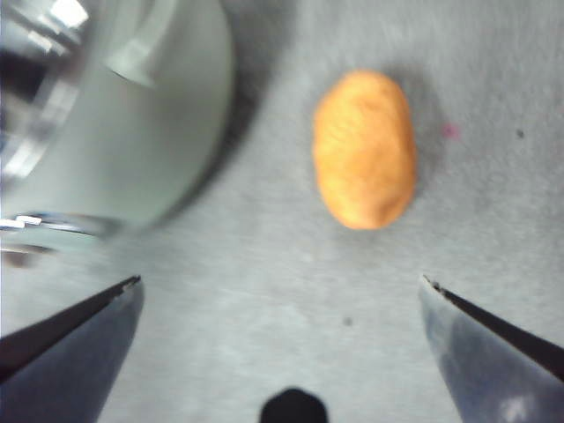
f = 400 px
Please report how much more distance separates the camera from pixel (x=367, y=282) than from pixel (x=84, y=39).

roughly 5.9 cm

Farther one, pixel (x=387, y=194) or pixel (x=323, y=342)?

pixel (x=323, y=342)

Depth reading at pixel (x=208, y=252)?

roughly 31.2 cm

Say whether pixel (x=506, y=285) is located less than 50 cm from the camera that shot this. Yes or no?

yes

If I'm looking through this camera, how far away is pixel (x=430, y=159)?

roughly 24.7 cm

